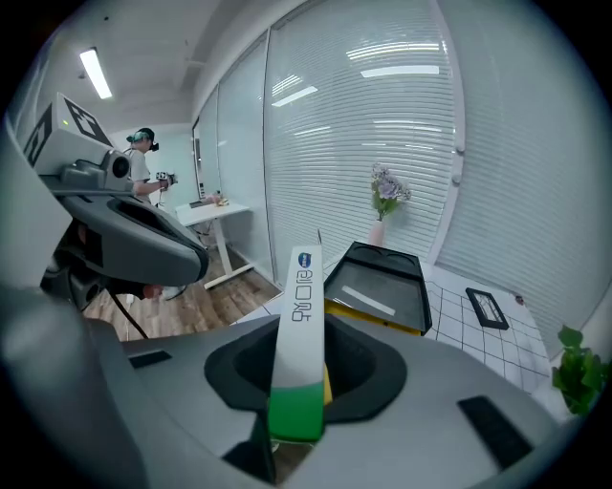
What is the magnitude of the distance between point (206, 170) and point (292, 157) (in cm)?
221.4

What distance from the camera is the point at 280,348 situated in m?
0.068

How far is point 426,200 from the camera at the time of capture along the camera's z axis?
1.452ft

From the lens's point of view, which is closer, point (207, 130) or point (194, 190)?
point (207, 130)

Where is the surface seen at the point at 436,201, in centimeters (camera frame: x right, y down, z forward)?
(47.5, -15.7, 41.8)

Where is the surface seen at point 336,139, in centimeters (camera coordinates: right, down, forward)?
(13.4, -49.8, 59.3)

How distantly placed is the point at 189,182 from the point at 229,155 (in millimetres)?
2452

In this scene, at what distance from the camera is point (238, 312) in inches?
43.87

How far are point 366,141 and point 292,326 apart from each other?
702 mm

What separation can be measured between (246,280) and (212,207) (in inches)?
33.85

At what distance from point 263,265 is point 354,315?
1367 millimetres

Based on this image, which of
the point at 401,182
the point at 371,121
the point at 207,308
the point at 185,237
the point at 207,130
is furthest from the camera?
the point at 207,130

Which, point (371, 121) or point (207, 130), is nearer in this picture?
point (371, 121)

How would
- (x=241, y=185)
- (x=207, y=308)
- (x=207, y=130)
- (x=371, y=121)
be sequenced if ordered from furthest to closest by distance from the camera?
(x=207, y=130) → (x=241, y=185) → (x=207, y=308) → (x=371, y=121)

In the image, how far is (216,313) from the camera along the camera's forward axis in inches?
41.95

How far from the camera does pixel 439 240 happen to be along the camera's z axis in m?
0.433

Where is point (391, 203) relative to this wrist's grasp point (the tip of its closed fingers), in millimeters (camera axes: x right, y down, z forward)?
(292, -191, 336)

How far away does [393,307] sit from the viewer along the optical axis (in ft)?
0.786

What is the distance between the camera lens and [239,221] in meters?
1.576

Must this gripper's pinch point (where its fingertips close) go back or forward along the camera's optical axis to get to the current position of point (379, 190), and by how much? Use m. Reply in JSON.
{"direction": "forward", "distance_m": 0.309}

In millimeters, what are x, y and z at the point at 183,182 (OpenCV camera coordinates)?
(-2895, -1429, 2584)

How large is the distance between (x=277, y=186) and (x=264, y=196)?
189 mm

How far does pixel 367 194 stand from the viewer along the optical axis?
59.3cm

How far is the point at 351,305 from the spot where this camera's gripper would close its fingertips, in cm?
17.5

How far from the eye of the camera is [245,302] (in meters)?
1.228

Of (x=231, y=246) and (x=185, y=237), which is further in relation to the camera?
(x=231, y=246)

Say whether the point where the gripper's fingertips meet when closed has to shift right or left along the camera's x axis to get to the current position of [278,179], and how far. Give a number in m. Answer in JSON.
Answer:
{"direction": "left", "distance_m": 0.194}
